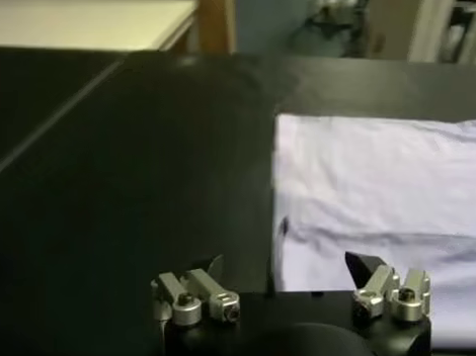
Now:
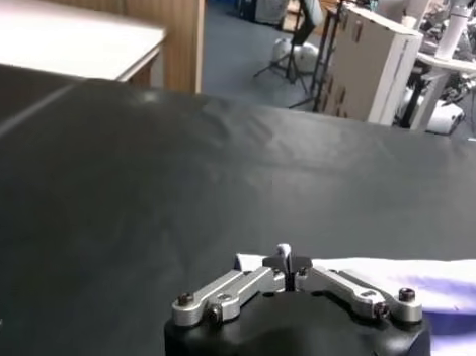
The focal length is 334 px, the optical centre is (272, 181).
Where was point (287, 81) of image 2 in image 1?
[323, 38]
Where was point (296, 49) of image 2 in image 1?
[331, 1]
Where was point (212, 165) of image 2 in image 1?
[245, 113]
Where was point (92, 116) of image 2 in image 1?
[140, 84]
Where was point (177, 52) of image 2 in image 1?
[211, 20]
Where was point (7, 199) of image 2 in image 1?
[85, 152]
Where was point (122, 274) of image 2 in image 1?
[177, 199]
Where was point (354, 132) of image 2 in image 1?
[382, 73]
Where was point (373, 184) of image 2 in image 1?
[397, 117]
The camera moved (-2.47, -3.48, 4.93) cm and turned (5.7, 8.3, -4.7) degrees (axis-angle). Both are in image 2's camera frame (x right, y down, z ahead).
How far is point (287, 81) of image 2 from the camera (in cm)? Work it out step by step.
In image 1: (323, 38)
Lens distortion: small
Corrected for the turn = (323, 38) rotated by (-5.7, -8.3, 4.7) degrees = (283, 80)
Parallax in x = 283 - 287 = -4 px, too small to triangulate
Depth by eye ≈ 345.4 cm
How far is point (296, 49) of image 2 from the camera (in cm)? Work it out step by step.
In image 1: (331, 1)
Lens distortion: small
Corrected for the turn = (331, 1) rotated by (-5.7, -8.3, 4.7) degrees = (293, 48)
Parallax in x = 293 - 296 = -3 px, too small to triangulate
Depth by eye ≈ 358.9 cm
